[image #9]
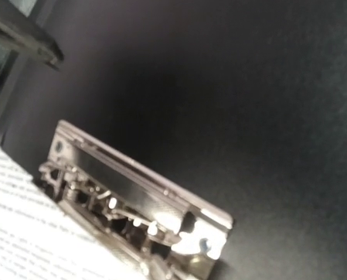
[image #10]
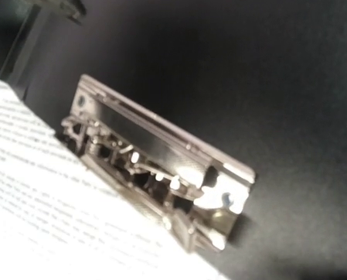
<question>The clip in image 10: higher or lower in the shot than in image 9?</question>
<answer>higher</answer>
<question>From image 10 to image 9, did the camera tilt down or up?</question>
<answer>up</answer>
